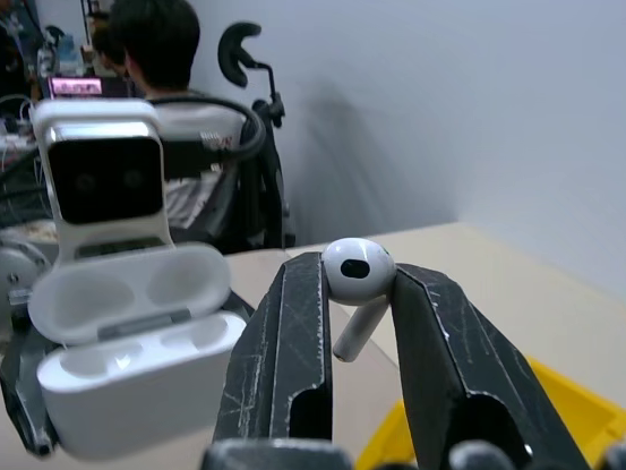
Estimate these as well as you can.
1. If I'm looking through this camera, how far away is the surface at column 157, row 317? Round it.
Roughly 16 centimetres.
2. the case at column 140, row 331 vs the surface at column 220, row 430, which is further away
The case at column 140, row 331, by depth.
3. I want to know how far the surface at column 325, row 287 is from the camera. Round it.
It's 8 centimetres away.
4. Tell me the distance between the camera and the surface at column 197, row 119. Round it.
It's about 21 centimetres away.
